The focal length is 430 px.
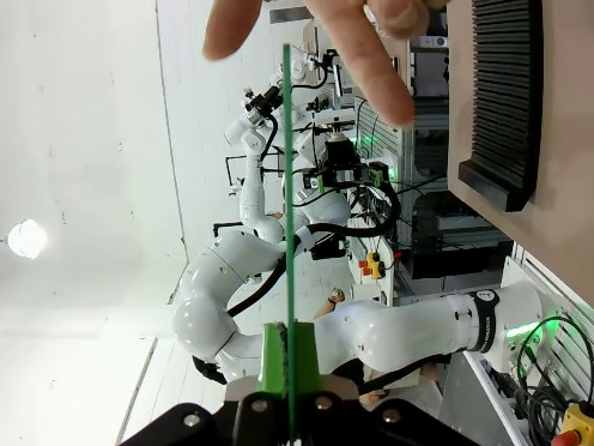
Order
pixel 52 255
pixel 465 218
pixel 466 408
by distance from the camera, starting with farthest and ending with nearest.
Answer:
pixel 52 255 > pixel 465 218 > pixel 466 408

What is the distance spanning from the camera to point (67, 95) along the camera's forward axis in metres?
4.499

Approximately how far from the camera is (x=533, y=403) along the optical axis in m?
0.732

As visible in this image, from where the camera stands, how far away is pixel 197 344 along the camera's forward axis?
2.524ft

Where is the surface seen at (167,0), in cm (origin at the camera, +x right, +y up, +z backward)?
(-142.8, 250.3, -424.7)

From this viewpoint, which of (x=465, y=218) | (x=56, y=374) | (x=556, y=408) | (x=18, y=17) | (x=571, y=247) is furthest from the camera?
(x=18, y=17)

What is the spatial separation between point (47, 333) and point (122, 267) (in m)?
1.596

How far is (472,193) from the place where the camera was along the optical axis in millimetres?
785

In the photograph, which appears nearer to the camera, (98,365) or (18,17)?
(98,365)

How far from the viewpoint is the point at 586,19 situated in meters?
0.387

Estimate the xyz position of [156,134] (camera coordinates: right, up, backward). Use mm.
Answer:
(-1668, 1056, -4880)

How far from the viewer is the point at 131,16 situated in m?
4.253

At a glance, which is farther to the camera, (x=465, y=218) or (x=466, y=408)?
(x=465, y=218)

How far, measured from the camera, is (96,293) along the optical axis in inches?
188.21

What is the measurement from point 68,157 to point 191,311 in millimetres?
4903

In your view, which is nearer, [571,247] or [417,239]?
[571,247]

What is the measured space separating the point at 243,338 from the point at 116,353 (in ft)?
11.582

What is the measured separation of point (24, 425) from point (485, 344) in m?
3.558

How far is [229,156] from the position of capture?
4.982 m

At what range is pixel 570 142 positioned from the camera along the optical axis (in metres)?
0.466

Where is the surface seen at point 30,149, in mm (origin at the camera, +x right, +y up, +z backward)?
(-3340, 946, -4658)

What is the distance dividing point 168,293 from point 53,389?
6.146 feet

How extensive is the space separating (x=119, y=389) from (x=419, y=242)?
2804 mm
